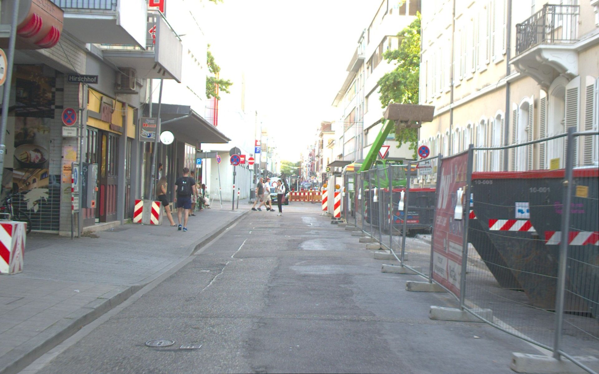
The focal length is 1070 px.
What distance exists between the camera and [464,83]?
1753 inches

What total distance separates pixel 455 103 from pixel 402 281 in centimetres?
3025

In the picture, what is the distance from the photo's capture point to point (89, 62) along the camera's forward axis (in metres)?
24.5

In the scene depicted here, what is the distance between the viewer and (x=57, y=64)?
2188cm

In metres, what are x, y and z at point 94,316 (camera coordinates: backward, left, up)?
(-11.69, 2.22, -1.45)

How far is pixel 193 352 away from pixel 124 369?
1057mm

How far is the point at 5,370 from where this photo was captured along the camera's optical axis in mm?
8384

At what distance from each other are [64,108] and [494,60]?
18.5 meters

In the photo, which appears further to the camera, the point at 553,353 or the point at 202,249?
the point at 202,249

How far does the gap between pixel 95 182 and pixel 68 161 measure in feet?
2.94

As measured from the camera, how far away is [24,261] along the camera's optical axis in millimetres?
15510

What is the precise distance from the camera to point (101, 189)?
2482 centimetres

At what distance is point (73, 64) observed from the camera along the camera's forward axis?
74.5ft

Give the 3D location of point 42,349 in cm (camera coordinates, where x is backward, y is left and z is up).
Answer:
(-949, 227, -147)

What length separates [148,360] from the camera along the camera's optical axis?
9.42 meters

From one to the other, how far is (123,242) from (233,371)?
1694cm

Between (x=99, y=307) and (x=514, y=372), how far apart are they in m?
5.53

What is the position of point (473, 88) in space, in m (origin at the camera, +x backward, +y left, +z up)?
(-42.35, -6.98, 3.71)

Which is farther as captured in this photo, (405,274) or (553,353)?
(405,274)

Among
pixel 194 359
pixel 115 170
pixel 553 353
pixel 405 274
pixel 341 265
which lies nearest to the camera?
pixel 194 359

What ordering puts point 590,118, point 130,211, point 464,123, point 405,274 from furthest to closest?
point 464,123 → point 130,211 → point 590,118 → point 405,274

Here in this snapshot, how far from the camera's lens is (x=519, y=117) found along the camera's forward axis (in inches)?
1305
